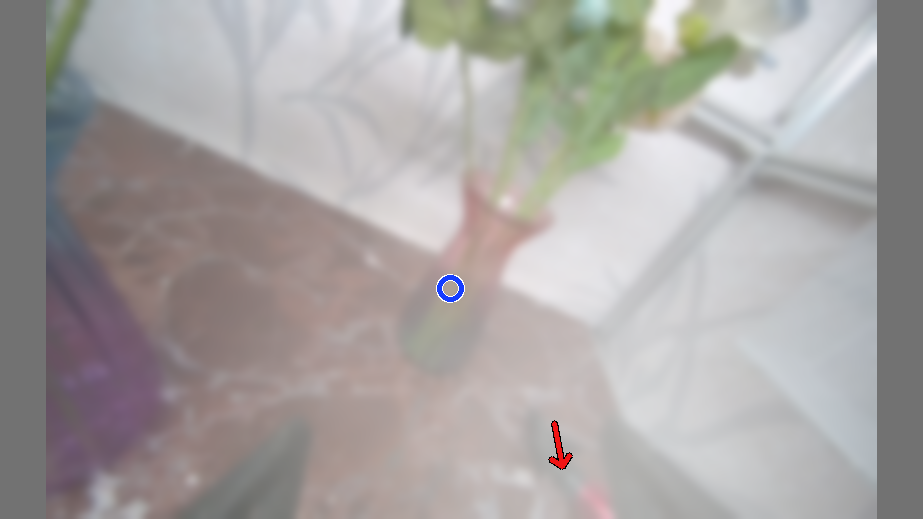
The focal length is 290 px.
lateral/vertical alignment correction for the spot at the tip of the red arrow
Correction is 119mm to the right and 225mm down.

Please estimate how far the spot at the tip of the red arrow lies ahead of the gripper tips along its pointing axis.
117mm along the approach axis.

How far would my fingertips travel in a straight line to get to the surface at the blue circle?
It's 224mm.

